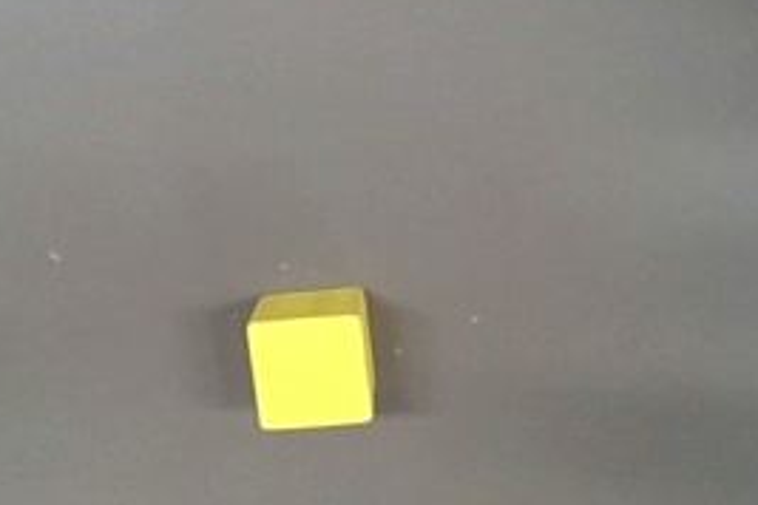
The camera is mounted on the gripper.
Would you mind estimating how wide the yellow block is? No need to be exact. Reply in plain English. Width-wise, the yellow block comes in at 5 centimetres.
what is distance of the yellow block to the camera
No need to be exact. Reply in plain English. From the look of it, the yellow block is 47 centimetres from the camera.
